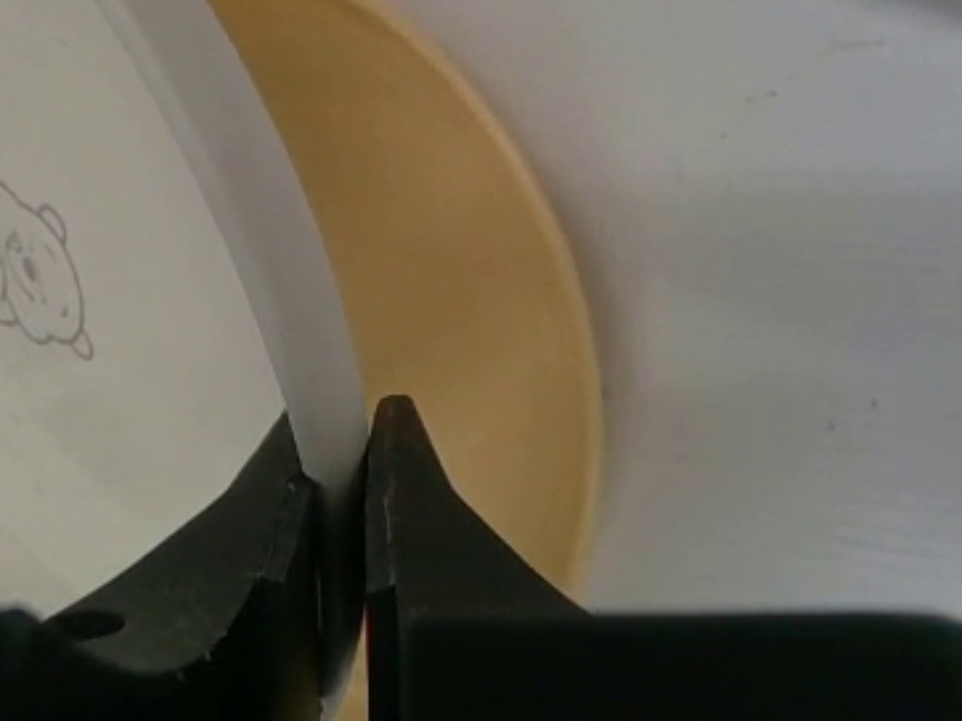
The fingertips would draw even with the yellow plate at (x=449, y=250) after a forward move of 3 in.
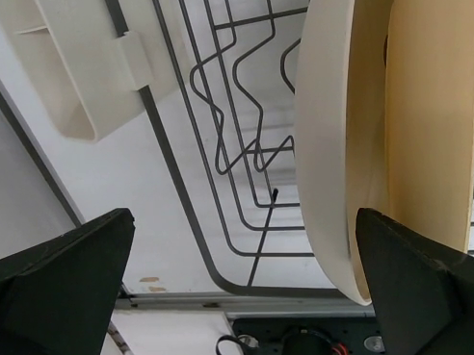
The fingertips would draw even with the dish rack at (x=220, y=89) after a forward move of 7 in.
